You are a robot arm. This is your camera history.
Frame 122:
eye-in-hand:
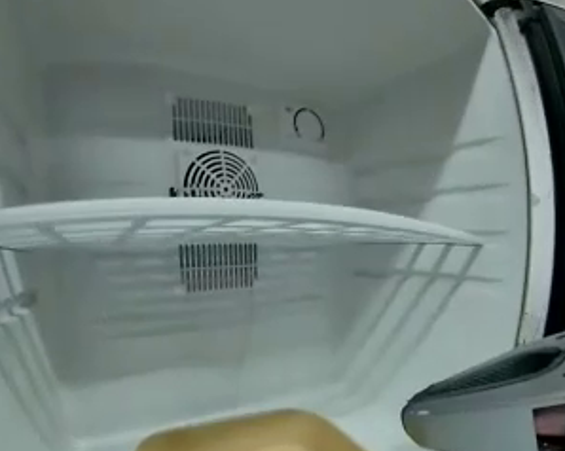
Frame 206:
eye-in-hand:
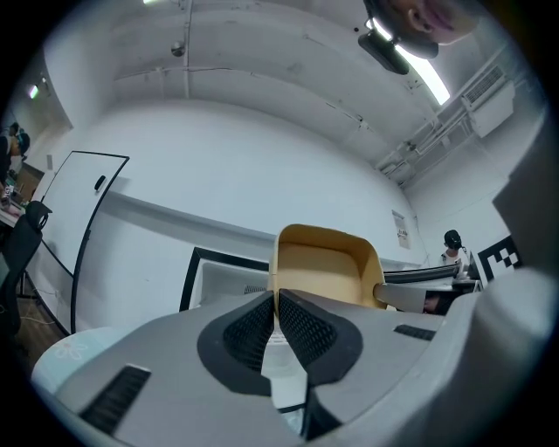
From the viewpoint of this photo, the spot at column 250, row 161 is 1053 millimetres away.
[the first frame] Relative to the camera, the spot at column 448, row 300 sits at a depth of 274 millimetres.
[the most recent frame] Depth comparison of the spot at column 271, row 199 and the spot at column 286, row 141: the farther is the spot at column 286, row 141.
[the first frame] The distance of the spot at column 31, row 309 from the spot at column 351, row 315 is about 350 millimetres.
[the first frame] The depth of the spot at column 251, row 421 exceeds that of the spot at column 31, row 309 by 54 millimetres.
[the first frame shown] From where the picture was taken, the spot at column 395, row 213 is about 334 millimetres away.
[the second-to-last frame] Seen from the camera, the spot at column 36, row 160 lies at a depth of 189 millimetres.
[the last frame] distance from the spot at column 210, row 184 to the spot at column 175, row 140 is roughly 671 millimetres
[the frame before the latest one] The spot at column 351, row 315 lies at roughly 363 millimetres from the camera.
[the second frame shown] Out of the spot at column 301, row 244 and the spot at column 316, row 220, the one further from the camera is the spot at column 316, row 220.
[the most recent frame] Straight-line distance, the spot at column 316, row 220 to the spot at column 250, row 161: 749 millimetres.
